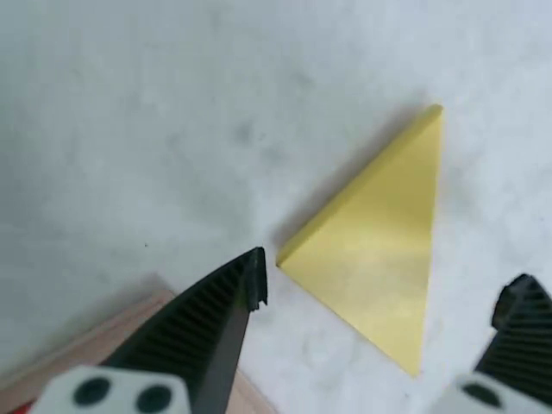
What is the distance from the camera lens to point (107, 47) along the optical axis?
4.56 inches

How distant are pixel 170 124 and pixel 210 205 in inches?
1.17

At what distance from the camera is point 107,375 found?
7.4cm

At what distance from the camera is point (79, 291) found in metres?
0.145

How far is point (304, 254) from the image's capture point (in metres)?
0.136

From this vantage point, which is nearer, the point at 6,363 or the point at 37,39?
the point at 37,39

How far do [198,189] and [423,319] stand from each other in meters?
0.097

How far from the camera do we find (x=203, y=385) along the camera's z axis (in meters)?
0.079

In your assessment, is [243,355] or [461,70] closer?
[461,70]

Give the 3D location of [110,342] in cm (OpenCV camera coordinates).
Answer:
(-6.8, 5.3, 15.2)

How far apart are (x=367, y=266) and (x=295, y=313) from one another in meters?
0.034

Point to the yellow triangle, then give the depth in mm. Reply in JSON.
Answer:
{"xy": [379, 260], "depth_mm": 139}

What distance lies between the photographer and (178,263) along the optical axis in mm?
142

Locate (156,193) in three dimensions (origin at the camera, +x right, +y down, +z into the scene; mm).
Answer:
(-44, -5, 132)

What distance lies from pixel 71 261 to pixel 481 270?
0.490ft

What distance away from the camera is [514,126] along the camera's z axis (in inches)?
4.94

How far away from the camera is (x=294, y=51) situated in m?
0.117
